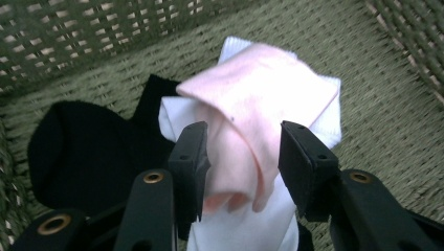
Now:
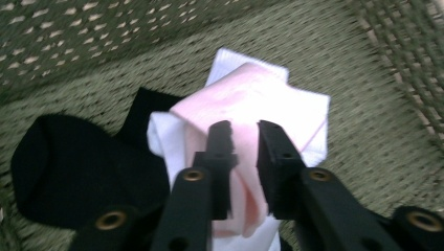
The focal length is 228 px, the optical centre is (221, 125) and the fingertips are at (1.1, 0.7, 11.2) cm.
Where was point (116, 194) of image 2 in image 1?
[130, 178]
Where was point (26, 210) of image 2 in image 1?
[42, 197]
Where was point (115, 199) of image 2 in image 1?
[129, 183]
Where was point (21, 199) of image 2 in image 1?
[37, 185]
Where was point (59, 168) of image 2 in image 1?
[73, 155]
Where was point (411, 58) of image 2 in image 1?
[423, 37]
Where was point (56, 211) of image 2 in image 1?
[70, 197]
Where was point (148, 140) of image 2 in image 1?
[160, 125]
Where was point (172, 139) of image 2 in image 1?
[183, 122]
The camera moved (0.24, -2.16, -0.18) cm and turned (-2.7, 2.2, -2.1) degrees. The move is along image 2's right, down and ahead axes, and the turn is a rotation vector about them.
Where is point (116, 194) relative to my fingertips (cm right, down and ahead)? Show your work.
Match in image 1: (130, 178)
Lens distortion: small
Without the rotation = (130, 178) rotated by (2.7, -2.2, 2.1) degrees = (119, 164)
Shift in y = 164 - 194 = -30 px
Pixels from centre = 164 - 125 = 39 px
Depth = (focal length × move down - pixels from centre × move ahead) / shift = (228 × (-2.16) - 39 × (-0.18)) / (-30) = (-492.48 - (-7.02)) / (-30) = -485.46 / (-30) = 16.2 cm
Right of the camera = (x - centre x) × depth / focal length = (116 - 221) × 16.2 / 228 = -7.5 cm
Down from the camera = (y - centre y) × depth / focal length = (194 - 125) × 16.2 / 228 = 4.9 cm
From the fingertips = (right, down, depth) - fingertips = (-7.5, 4.9, 16.2) - (1.1, 0.7, 11.2) = (-8.6, 4.2, 5.0) cm
Between the fingers? no
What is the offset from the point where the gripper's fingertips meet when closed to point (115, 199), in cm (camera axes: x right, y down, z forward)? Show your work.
Match in image 1: (129, 183)
Lens distortion: small
Without the rotation = (129, 183) rotated by (2.7, -2.2, 2.1) degrees = (118, 169)
Shift in y = 169 - 199 = -30 px
Pixels from centre = 169 - 125 = 44 px
Depth = (focal length × move down - pixels from centre × move ahead) / shift = (228 × (-2.16) - 44 × (-0.18)) / (-30) = (-492.48 - (-7.92)) / (-30) = -484.56 / (-30) = 16.2 cm
Right of the camera = (x - centre x) × depth / focal length = (115 - 221) × 16.2 / 228 = -7.5 cm
Down from the camera = (y - centre y) × depth / focal length = (199 - 125) × 16.2 / 228 = 5.3 cm
From the fingertips = (right, down, depth) - fingertips = (-7.5, 5.3, 16.2) - (1.1, 0.7, 11.2) = (-8.6, 4.6, 5.0) cm
Between the fingers? no
